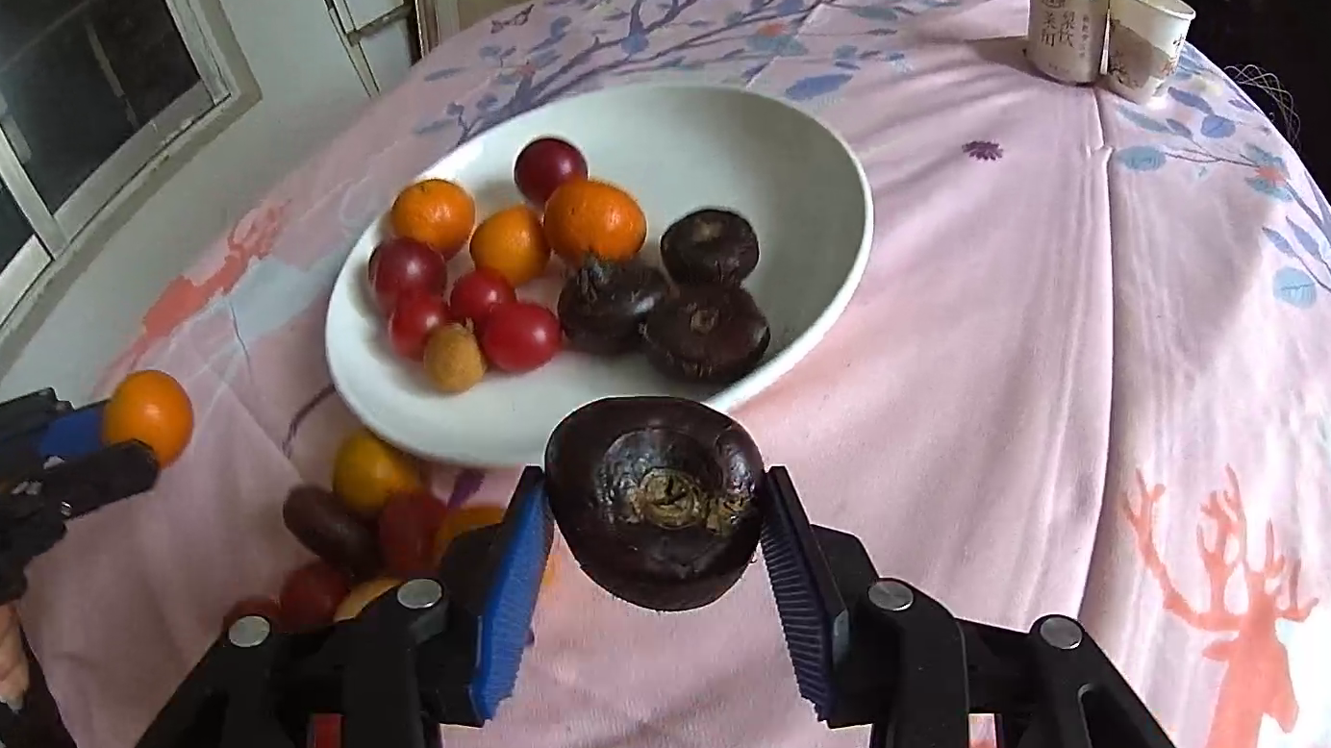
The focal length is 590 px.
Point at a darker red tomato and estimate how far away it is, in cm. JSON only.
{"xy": [522, 335], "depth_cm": 22.6}
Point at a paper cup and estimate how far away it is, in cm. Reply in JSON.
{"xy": [1126, 75], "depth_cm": 30.7}
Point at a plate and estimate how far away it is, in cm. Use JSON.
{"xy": [683, 148], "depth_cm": 32.6}
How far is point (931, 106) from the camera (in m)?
0.341
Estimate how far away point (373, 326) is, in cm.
26.6
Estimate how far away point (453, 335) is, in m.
0.230
